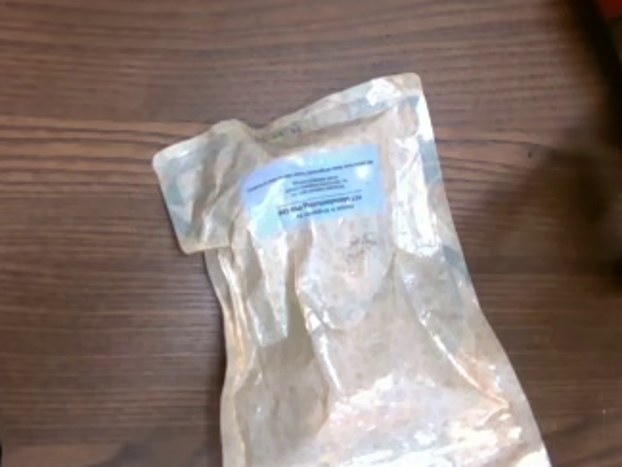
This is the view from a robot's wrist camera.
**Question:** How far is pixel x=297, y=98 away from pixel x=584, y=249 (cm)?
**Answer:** A straight line from pixel x=297, y=98 to pixel x=584, y=249 would be 19.1 centimeters long.

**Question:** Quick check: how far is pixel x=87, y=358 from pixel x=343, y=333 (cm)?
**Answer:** The direct distance between pixel x=87, y=358 and pixel x=343, y=333 works out to 12.8 centimeters.

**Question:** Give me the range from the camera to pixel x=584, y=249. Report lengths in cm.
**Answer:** The distance from the camera to pixel x=584, y=249 comes out to 36.6 centimeters.

